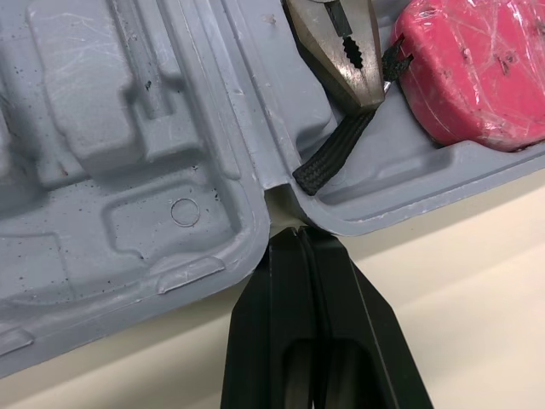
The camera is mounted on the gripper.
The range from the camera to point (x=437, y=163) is 10.3 cm.
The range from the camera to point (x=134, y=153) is 8.4 cm.
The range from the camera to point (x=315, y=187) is 8.5 cm.
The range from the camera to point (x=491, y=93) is 10.1 cm.
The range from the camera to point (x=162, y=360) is 10.0 cm.
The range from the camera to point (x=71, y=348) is 6.9 cm.
